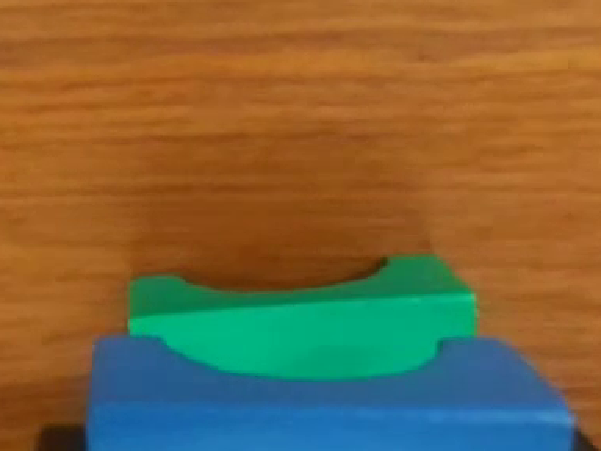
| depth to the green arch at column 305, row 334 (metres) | 0.171 |
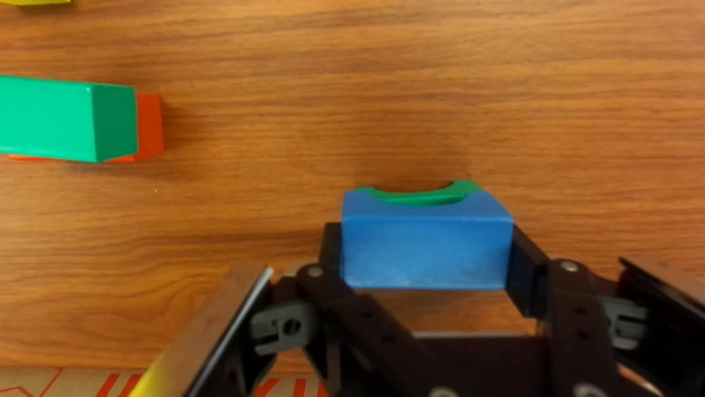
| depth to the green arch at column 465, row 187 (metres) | 0.189 |
